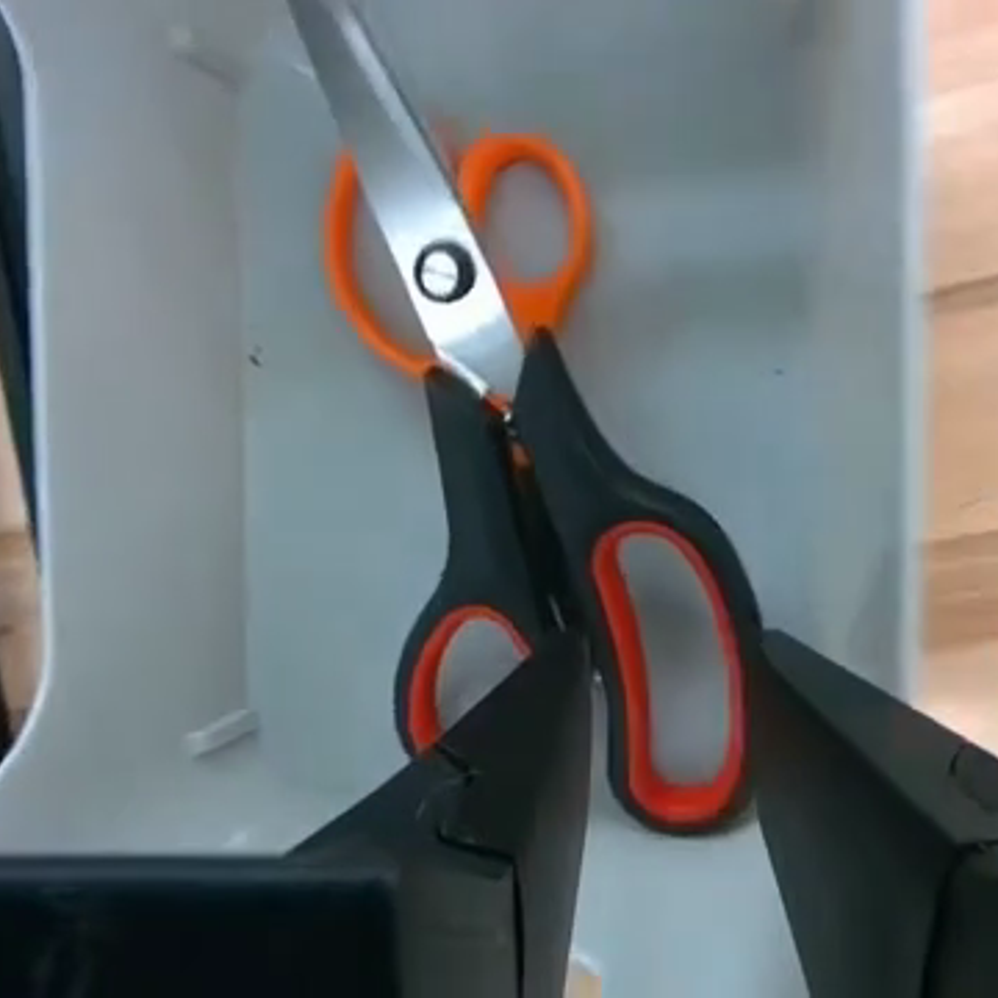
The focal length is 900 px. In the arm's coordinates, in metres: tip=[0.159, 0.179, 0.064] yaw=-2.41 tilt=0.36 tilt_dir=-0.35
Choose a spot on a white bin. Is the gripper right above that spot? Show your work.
White bin: pixel (237, 472)
Where the gripper would land: (704, 585)
Error right in the picture ≈ -0.103 m
Error up in the picture ≈ 0.024 m
Picture right, in the arm's axes = (cos(yaw), sin(yaw)) = (cos(-2.41), sin(-2.41)) = (-0.744, -0.668)
Picture up, in the arm's axes = (-sin(yaw), cos(yaw)) = (0.668, -0.744)
Move = error right × picture right + error up × picture up = -0.103 × (-0.744, -0.668) + 0.024 × (0.668, -0.744) = (0.093, 0.051) m
New position = tip + move = (0.159, 0.179) + (0.093, 0.051) = (0.252, 0.230) m
Distance to move = √(0.093² + 0.051²) = 0.106 m
Lined up (within 0.02 m)? 0.106 ≥ 0.02, so no
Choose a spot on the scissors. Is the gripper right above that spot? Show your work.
Scissors: pixel (569, 503)
Where the gripper would land: (704, 585)
Error right in the picture ≈ -0.021 m
Error up in the picture ≈ 0.019 m
Picture right, in the arm's axes = (cos(yaw), sin(yaw)) = (cos(-2.41), sin(-2.41)) = (-0.744, -0.668)
Picture up, in the arm's axes = (-sin(yaw), cos(yaw)) = (0.668, -0.744)
Move = error right × picture right + error up × picture up = -0.021 × (-0.744, -0.668) + 0.019 × (0.668, -0.744) = (0.028, 0.000) m
New position = tip + move = (0.159, 0.179) + (0.028, 0.000) = (0.187, 0.179) m
Distance to move = √(0.028² + 0.000²) = 0.028 m
Lined up (within 0.02 m)? 0.028 ≥ 0.02, so no
